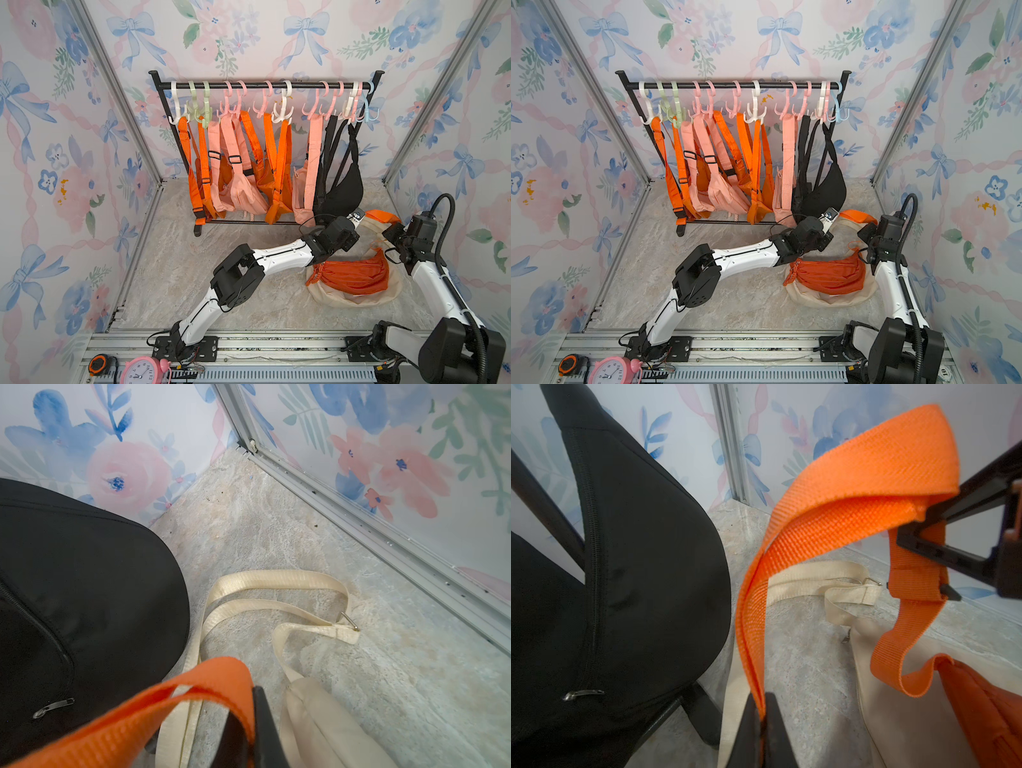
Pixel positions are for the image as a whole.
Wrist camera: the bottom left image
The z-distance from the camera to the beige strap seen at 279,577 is 27.7cm.
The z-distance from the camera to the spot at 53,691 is 26.1cm.
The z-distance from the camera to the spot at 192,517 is 42.0cm.
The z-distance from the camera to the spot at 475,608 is 23.1cm.
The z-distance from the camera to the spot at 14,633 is 24.8cm.
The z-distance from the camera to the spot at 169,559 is 28.0cm.
